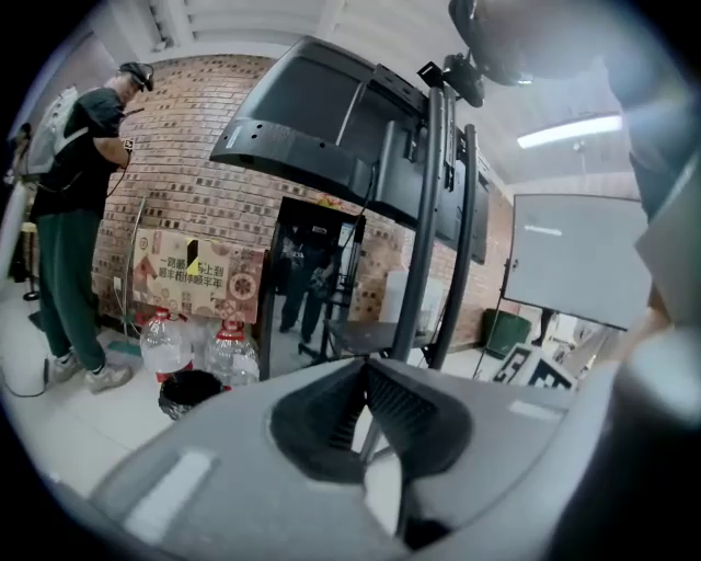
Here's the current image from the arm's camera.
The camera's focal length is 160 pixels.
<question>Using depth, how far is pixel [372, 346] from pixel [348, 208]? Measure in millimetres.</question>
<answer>860</answer>
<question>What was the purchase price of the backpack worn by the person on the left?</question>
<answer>The price of the backpack cannot be determined from the photo.</answer>
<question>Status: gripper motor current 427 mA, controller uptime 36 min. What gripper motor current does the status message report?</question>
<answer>The status message reports a gripper motor current of 427 mA.</answer>
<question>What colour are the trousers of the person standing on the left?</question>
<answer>Dark green</answer>
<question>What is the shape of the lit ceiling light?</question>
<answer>The ceiling light is long and narrow, like a bar.</answer>
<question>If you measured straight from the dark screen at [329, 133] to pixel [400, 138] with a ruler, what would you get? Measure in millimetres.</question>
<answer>218</answer>
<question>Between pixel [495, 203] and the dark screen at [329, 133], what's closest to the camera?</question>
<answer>dark screen at [329, 133]</answer>
